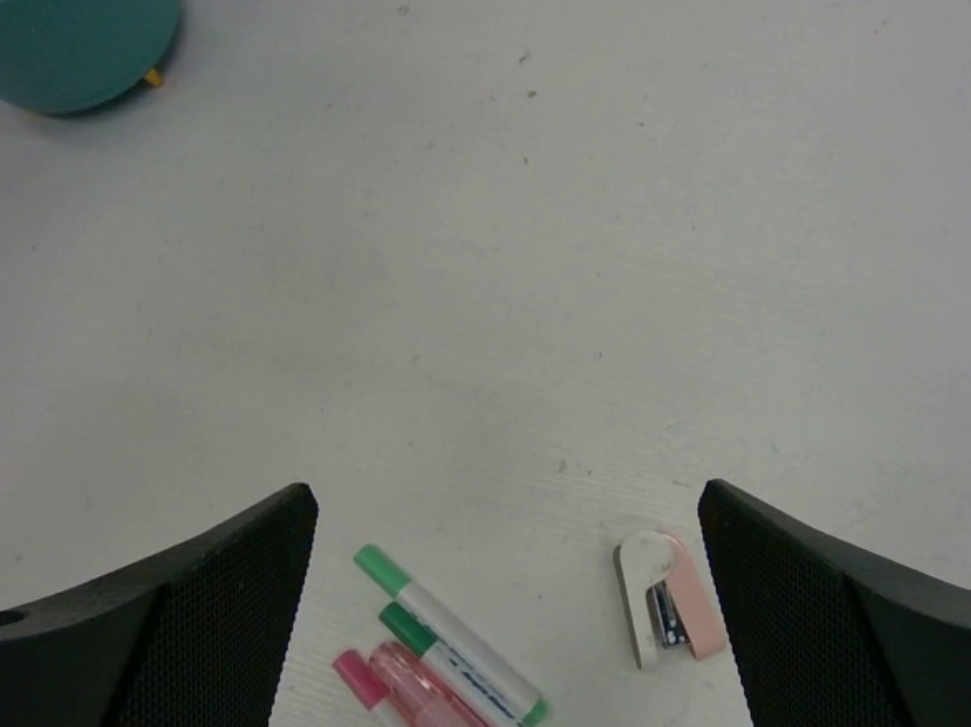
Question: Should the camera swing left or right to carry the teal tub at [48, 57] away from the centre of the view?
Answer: right

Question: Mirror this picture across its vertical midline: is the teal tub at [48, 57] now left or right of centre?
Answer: right

